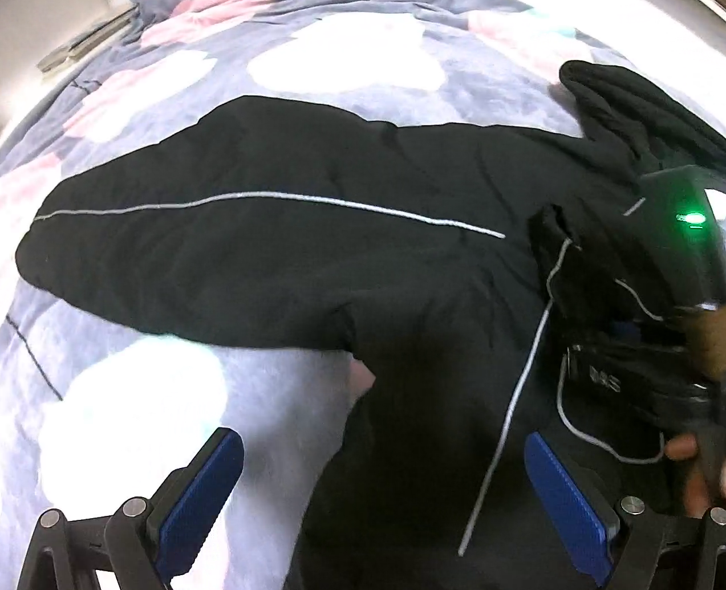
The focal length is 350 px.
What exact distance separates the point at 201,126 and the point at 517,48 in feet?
1.444

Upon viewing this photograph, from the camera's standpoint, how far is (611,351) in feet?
0.467

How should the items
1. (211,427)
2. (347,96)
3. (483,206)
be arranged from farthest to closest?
(347,96) > (483,206) > (211,427)

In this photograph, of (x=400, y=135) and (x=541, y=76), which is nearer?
(x=400, y=135)

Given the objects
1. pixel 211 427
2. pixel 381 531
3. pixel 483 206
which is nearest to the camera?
pixel 381 531

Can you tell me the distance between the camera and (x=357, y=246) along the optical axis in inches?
8.58

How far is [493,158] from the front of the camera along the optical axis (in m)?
0.265

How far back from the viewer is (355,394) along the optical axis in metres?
0.192

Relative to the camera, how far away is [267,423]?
18.5 centimetres

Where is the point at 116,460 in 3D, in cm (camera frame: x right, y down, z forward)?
(-16.9, 10.4, 17.4)

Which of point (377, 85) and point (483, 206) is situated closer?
point (483, 206)

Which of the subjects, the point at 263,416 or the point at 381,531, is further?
the point at 263,416

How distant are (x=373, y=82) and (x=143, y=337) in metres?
0.323

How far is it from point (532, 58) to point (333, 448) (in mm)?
544

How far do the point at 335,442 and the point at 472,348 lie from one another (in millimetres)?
93

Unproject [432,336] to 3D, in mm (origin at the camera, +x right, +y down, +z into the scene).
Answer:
(39, 23, 193)

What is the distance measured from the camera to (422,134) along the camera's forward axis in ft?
0.905

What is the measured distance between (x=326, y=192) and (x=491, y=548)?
0.792 ft

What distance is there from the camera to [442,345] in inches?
7.52

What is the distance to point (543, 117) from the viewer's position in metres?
0.326

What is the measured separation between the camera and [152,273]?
21.7cm

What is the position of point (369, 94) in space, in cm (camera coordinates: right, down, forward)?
(0.3, -20.5, 31.8)

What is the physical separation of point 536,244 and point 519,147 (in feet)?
0.373
